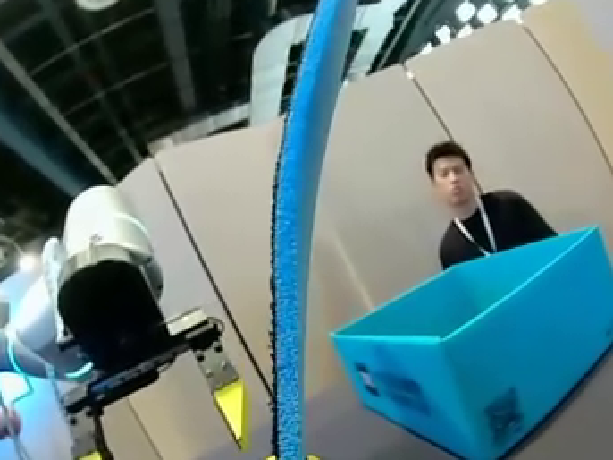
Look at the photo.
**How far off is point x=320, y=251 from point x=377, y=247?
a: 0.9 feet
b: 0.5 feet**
a

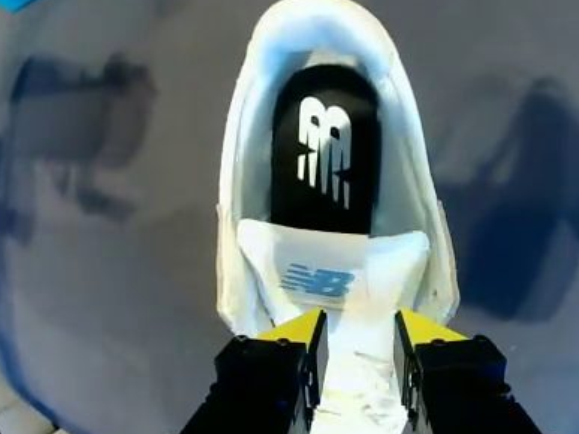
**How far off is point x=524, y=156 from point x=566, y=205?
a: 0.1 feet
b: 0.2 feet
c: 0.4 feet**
b

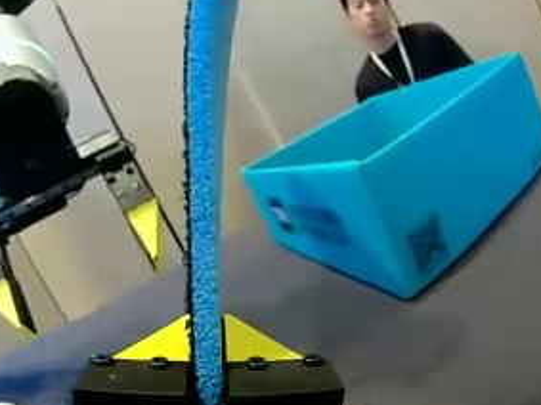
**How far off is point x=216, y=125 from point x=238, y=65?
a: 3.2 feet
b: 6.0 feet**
b

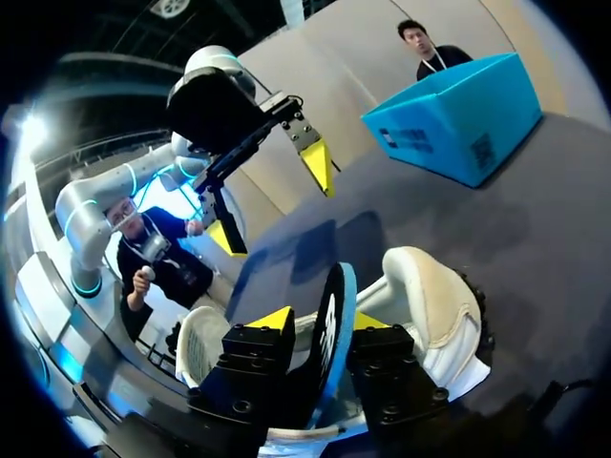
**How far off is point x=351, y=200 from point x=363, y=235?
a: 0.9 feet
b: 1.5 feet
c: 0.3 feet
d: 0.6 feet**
d

